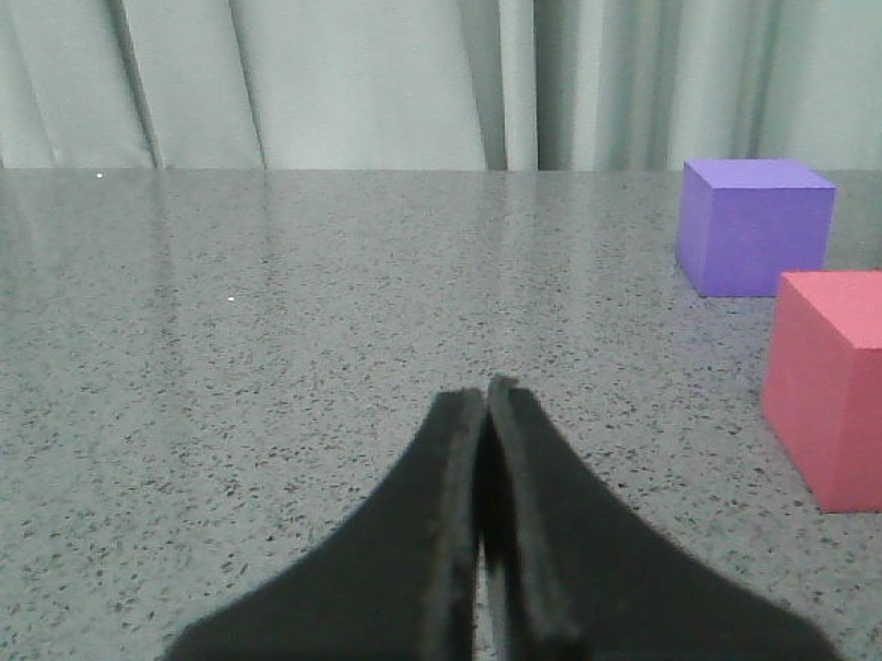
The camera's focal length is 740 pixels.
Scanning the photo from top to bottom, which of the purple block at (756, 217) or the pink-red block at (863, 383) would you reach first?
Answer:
the purple block
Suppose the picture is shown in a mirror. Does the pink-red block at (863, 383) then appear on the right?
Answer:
no
